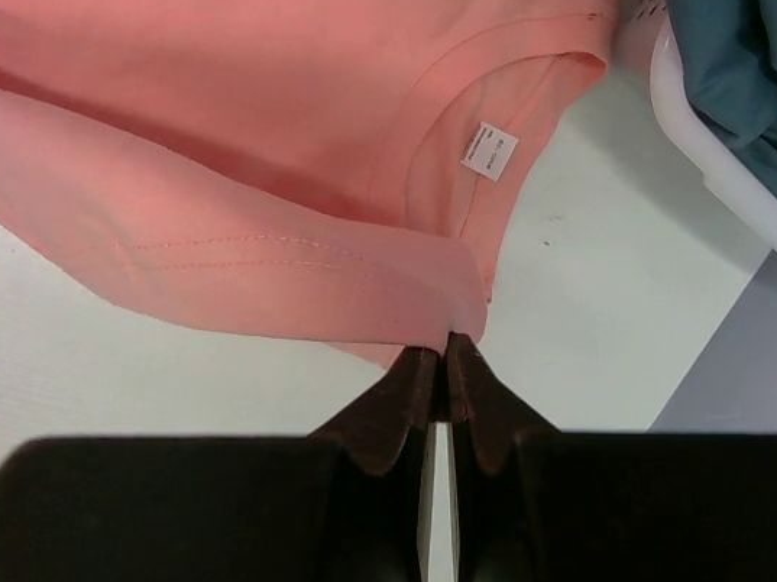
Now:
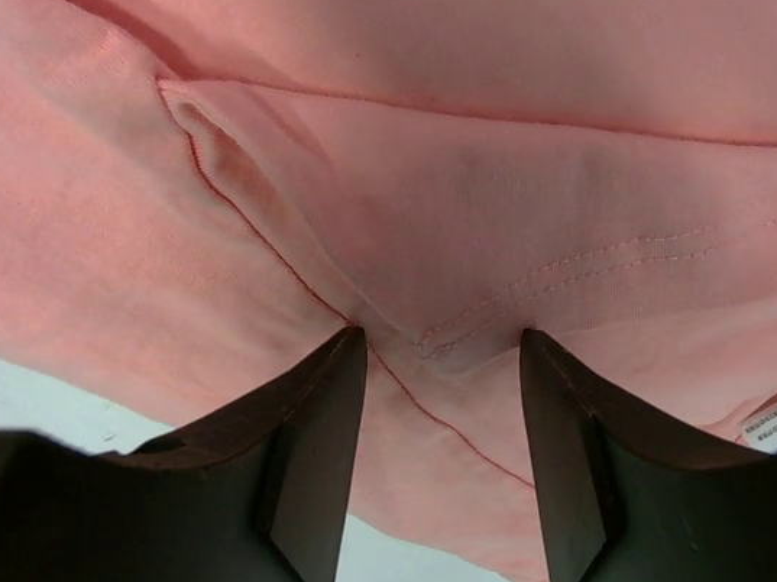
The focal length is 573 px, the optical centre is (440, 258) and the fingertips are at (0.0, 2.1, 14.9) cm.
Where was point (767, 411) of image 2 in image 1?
[473, 141]
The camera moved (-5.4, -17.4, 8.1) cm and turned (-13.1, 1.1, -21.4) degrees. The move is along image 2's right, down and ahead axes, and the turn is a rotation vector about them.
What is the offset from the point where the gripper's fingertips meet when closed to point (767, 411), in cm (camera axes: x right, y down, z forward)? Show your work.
Match in image 1: (473, 141)
Lens distortion: small
Without the rotation = (473, 141) rotated by (13.1, -1.1, 21.4) degrees = (533, 19)
Shift in y = 19 - 411 = -392 px
Pixels from centre = 19 - 258 = -239 px
Depth = (focal length * move down - pixels from centre * move ahead) / shift = (573 * (-17.4) - (-239) * 8.1) / (-392) = (-9970.2 - (-1935.9)) / (-392) = -8034.3 / (-392) = 20.5 cm
Right of the camera: about 11.9 cm
Down from the camera: about 5.6 cm
From the fingertips = (right, down, depth) - fingertips = (11.9, 5.6, 20.5) - (0.0, 2.1, 14.9) = (11.9, 3.5, 5.6) cm
Between the fingers? no
